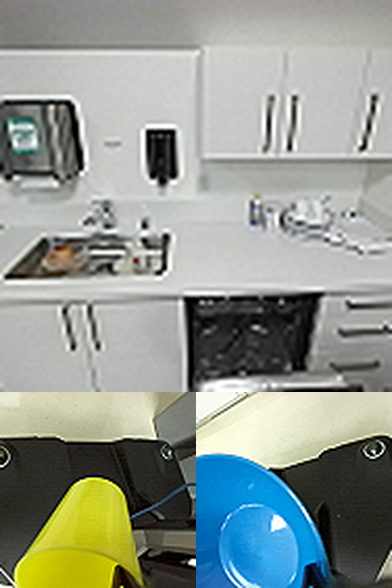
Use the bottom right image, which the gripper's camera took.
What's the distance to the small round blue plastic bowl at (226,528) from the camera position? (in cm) 20.3 cm
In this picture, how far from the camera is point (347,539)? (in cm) 49.1 cm
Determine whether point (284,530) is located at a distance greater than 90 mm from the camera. yes
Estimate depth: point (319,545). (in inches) 5.1 in
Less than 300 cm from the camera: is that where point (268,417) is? yes
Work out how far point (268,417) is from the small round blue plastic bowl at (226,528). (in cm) 114.5 cm
